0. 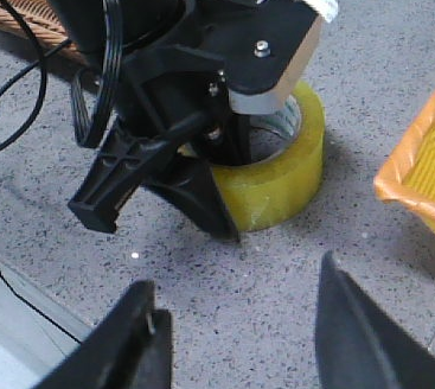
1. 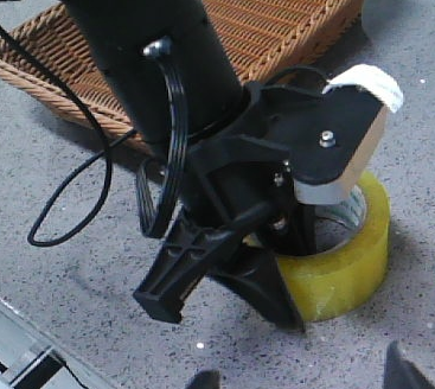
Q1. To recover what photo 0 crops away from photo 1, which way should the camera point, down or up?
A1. up

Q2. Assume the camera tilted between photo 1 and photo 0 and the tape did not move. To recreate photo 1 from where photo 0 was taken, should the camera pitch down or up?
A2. up

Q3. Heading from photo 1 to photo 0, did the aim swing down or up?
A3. down

